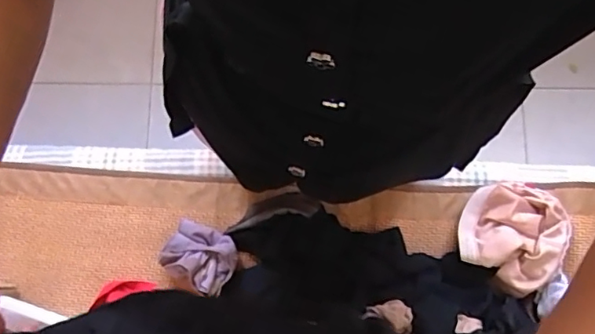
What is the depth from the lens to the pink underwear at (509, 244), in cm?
85.0
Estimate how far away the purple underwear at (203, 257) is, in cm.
86.0
